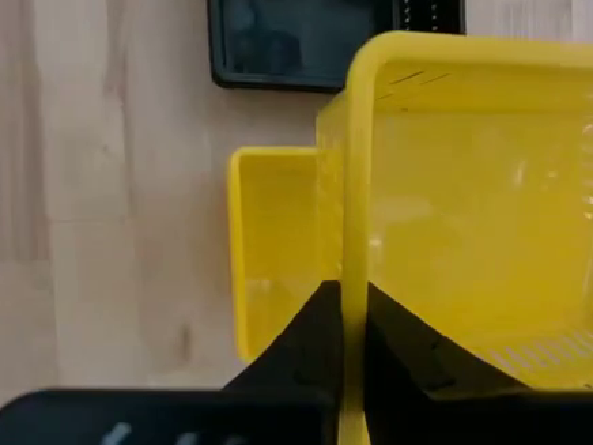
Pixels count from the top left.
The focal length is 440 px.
- Am I right that the surface at (303, 2) is closer to the camera than the surface at (365, 184), or not? True or false?
- False.
- How far off is the surface at (357, 430) from the surface at (323, 72) in cm? Answer in a sentence.
- It comes to 26.8 cm.
- Which of the surface at (323, 72) and the surface at (357, 430) is the camera farther from? Answer in a sentence.
- That would be the surface at (323, 72).
- The surface at (51, 127): more than 10 cm from the lens or not? True or false?
- True.
